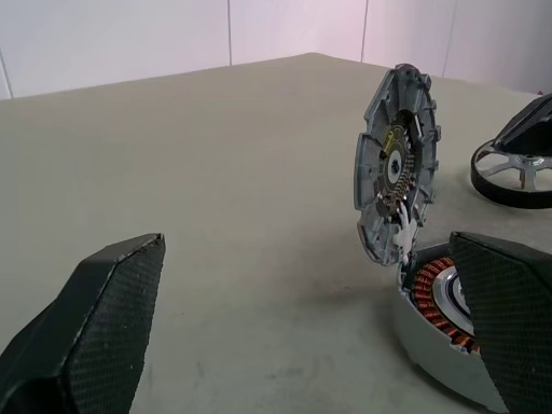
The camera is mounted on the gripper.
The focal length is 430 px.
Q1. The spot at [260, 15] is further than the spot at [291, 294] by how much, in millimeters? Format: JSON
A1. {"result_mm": 591}

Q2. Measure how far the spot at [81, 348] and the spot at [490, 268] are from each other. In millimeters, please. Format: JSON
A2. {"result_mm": 77}

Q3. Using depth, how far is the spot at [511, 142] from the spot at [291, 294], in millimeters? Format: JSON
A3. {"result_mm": 155}

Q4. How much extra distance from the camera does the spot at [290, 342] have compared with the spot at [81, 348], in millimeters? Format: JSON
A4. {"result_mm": 145}

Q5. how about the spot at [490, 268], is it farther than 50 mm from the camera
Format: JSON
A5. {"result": true}

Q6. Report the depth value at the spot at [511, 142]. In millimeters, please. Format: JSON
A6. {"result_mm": 249}

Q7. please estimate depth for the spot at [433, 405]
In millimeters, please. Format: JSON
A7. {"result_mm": 172}

